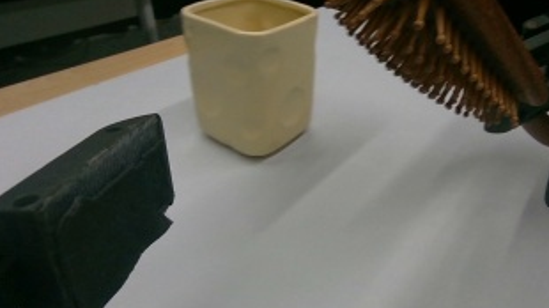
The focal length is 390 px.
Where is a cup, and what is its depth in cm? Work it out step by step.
Pixel: (255, 121)
Edge pixels: (190, 74), (312, 74)
Apparent size = 312 - 190 = 122 px
Real size ≈ 9.5 cm
Depth = focal length × real size / apparent size = 390 × 9.5 / 122 = 30.4 cm
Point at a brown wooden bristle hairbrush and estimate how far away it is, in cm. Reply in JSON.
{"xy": [425, 6], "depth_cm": 15.4}
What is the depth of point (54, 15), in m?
1.466
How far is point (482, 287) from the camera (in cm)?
23.9
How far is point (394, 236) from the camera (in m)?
0.267
